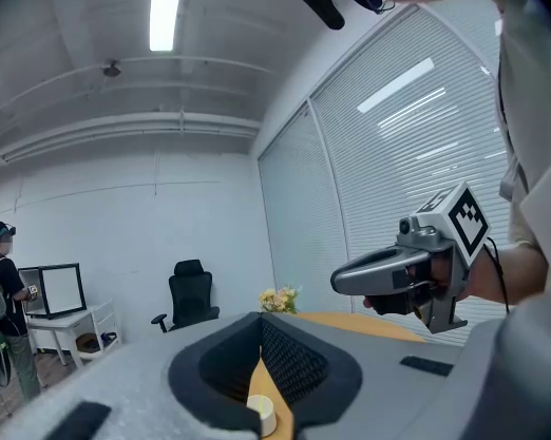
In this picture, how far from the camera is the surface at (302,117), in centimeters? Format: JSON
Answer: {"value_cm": 136.7}
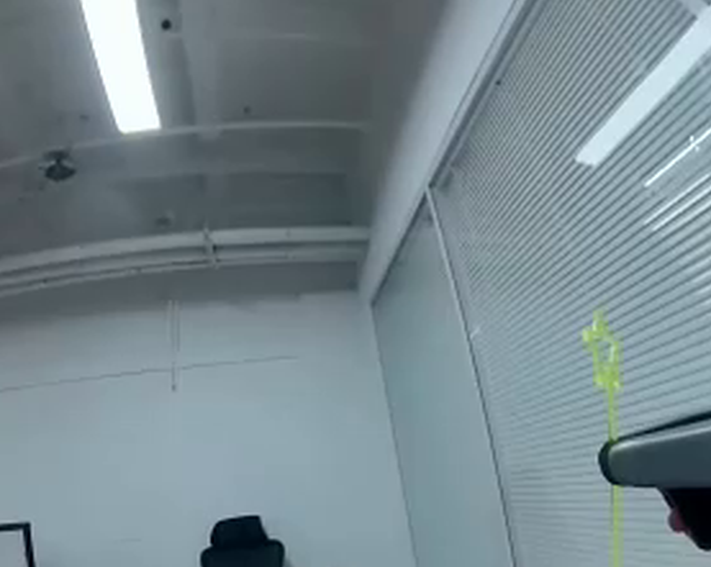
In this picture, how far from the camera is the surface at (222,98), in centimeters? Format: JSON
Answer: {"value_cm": 247.0}
